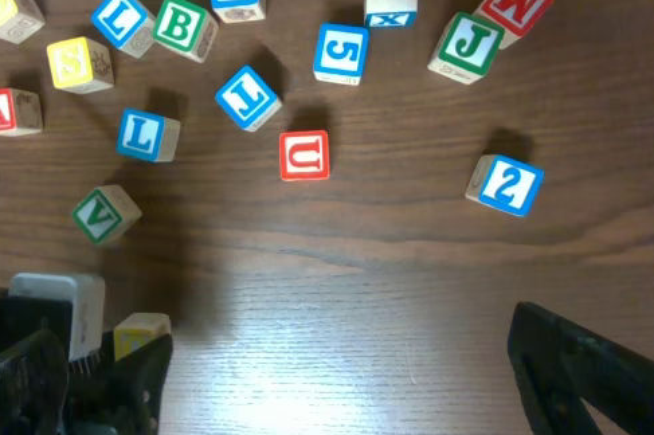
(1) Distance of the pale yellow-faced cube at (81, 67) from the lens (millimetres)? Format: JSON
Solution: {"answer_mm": 294}
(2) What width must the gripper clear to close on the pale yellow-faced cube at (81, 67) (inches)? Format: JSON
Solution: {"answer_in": 1.5}
